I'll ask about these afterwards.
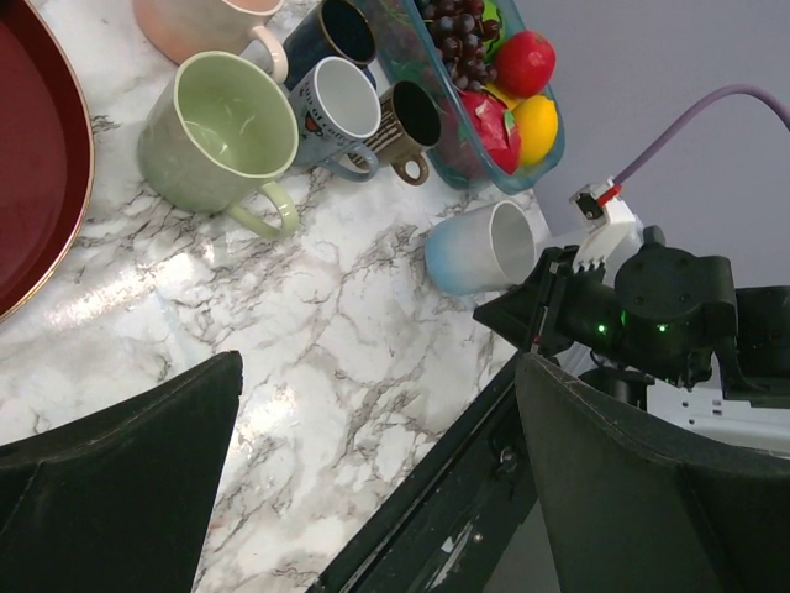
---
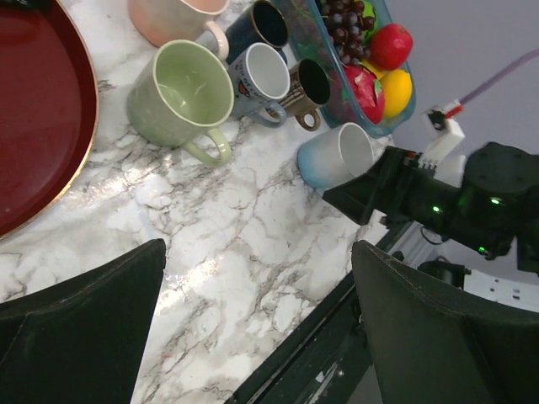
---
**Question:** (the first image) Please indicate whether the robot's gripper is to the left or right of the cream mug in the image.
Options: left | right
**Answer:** right

